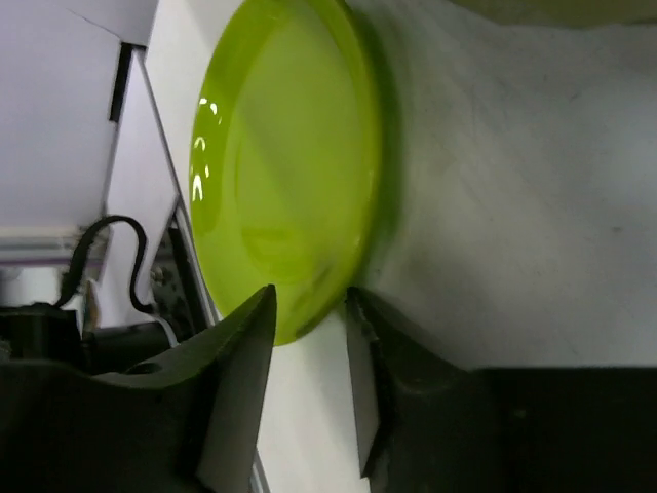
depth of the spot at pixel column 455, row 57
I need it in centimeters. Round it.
Around 12 cm.

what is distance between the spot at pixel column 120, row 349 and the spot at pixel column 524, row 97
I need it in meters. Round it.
Around 0.25 m.

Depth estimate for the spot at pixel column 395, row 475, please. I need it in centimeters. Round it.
Around 7 cm.

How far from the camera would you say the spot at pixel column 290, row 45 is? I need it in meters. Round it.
Around 0.17 m.

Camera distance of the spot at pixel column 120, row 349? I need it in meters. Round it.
Around 0.25 m.

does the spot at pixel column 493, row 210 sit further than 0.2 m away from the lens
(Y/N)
N.

